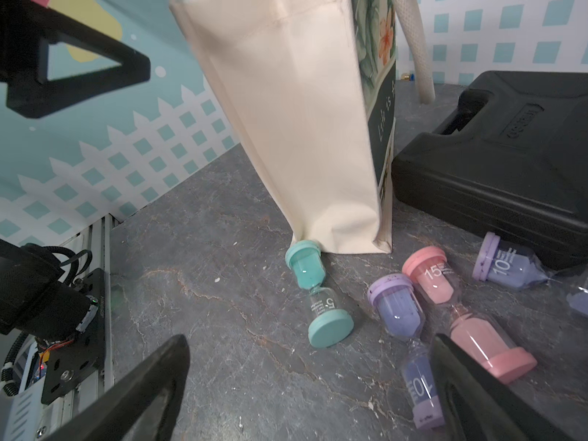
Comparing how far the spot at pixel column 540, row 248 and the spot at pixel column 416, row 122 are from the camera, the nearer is the spot at pixel column 540, row 248.
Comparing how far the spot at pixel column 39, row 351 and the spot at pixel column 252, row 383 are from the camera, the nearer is the spot at pixel column 252, row 383.
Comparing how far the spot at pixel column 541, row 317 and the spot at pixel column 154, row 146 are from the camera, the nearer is the spot at pixel column 541, row 317.
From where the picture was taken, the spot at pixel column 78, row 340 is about 36.6 cm away.
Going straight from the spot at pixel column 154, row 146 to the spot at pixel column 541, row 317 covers 74.3 cm.
